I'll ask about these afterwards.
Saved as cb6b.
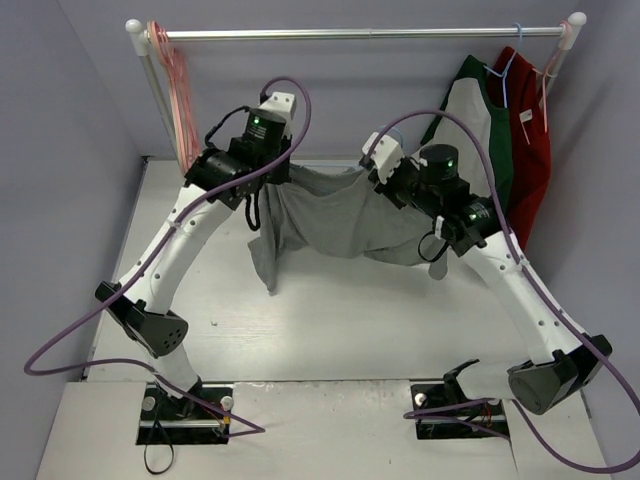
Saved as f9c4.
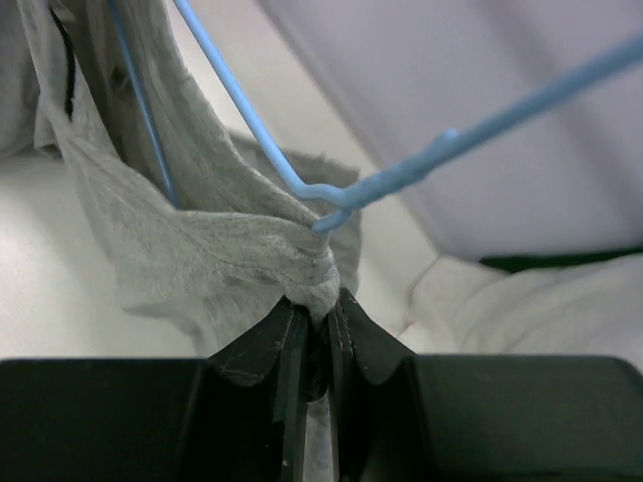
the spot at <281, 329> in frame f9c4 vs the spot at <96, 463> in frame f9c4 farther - the spot at <281, 329> in frame f9c4
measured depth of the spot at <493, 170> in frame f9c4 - 53 centimeters
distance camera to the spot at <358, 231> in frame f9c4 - 55 centimeters
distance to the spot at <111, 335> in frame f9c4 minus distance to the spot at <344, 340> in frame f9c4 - 31 centimeters
